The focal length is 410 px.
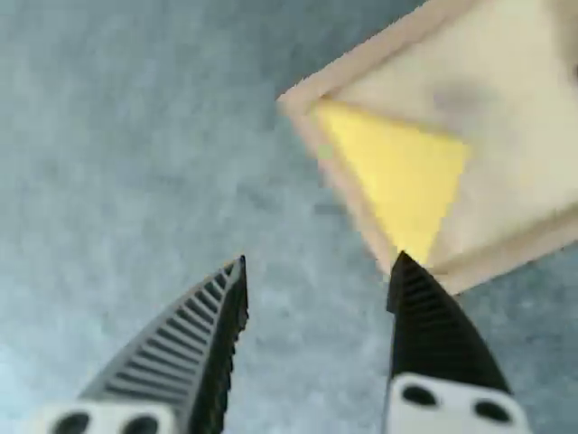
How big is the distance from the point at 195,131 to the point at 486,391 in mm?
154

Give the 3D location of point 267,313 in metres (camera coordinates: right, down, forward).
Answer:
(-0.010, 0.050, 0.216)

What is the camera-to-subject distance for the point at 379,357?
0.221 meters

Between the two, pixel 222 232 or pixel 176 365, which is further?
pixel 222 232

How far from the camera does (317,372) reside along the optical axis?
22.7 cm

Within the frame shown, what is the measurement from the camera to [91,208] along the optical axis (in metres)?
0.202

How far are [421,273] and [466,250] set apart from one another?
0.306 feet

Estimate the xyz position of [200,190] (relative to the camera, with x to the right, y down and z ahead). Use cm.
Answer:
(-4.2, -1.3, 19.6)

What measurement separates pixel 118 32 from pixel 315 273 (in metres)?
0.141

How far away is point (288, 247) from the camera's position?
202 millimetres

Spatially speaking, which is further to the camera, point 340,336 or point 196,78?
point 340,336

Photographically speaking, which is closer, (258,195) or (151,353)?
(151,353)

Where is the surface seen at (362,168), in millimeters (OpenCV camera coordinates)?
(34, -22, 181)

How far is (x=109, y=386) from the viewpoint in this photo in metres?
0.079

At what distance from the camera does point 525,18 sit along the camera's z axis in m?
0.159

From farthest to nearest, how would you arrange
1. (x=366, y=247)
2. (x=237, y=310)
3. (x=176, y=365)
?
(x=366, y=247)
(x=237, y=310)
(x=176, y=365)

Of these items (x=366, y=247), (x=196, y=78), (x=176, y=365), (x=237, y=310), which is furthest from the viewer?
(x=366, y=247)

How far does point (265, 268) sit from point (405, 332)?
0.122m

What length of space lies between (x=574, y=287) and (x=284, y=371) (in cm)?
15.4

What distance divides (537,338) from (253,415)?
0.528 feet

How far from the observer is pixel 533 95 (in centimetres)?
16.9

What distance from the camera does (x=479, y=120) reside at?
0.174 metres

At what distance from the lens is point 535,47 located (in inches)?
6.42
